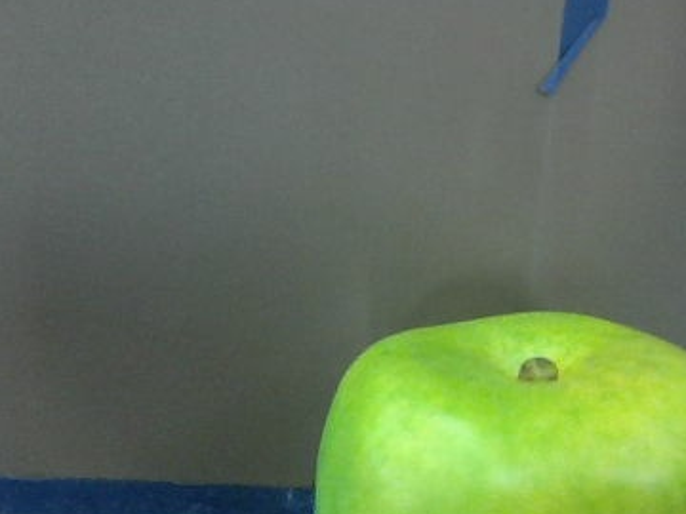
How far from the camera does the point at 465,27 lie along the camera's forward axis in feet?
0.619

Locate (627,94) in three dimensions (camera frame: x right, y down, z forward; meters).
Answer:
(0.063, -0.036, 0.190)

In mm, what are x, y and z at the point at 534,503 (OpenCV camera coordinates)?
(31, 40, 143)

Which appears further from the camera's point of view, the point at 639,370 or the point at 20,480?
the point at 20,480

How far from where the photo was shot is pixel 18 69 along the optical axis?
193 mm

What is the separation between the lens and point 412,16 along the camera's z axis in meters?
0.189

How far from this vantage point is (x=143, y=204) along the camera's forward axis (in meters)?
0.197

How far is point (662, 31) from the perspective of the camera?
18.8 centimetres

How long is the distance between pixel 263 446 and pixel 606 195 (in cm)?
9.7

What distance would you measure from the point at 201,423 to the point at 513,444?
0.277ft

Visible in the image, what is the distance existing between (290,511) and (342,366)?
36 millimetres

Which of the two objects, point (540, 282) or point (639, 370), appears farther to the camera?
point (540, 282)

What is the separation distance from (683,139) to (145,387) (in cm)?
13.3

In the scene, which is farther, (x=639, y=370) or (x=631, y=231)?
(x=631, y=231)

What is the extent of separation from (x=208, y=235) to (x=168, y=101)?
30 mm

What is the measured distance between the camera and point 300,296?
0.200m

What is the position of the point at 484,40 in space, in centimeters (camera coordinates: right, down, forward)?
(3.1, -4.7, 18.9)

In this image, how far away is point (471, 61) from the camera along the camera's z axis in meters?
0.190

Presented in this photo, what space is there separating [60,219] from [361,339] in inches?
2.76

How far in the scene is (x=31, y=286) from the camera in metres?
0.201

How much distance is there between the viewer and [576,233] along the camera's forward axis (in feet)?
0.643
